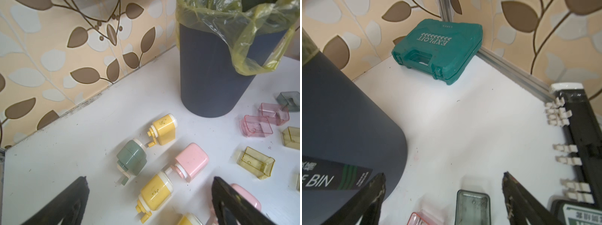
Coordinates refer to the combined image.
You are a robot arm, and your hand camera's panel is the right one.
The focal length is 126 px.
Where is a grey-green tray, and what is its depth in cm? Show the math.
Position in the image: (473, 206)
Edge pixels: (456, 207), (490, 207)
Apparent span = 490 - 456 = 34 px
Actual span ≈ 5.3 cm
Depth = focal length × actual span / apparent span = 126 × 5.3 / 34 = 19.6 cm
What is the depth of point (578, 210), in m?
0.159
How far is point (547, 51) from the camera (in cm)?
28.0
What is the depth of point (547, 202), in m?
0.184
